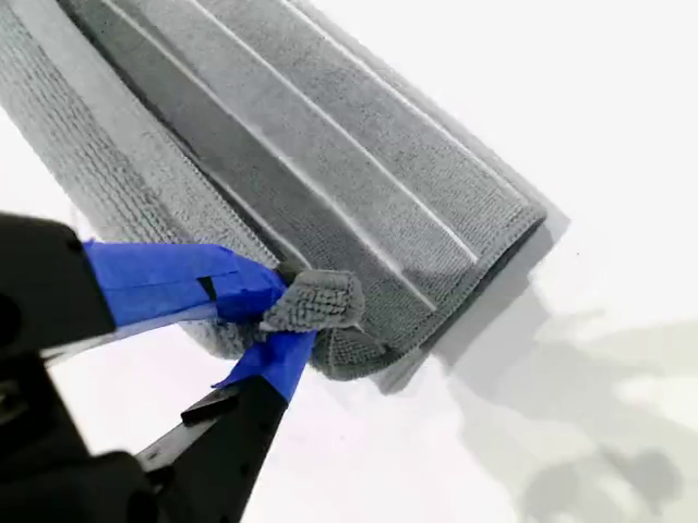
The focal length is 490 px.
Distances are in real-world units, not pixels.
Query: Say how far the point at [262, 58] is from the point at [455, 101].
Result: 85 mm.
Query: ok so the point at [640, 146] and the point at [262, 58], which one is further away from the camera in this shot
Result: The point at [262, 58].
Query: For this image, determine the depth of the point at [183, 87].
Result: 223 mm.
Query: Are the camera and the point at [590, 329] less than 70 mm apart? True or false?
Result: False.
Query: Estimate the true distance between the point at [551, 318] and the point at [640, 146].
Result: 62 mm.
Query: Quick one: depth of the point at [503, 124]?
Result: 180 mm.
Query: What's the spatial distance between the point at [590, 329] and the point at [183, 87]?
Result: 194 mm.
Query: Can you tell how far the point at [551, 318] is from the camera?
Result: 170 mm.
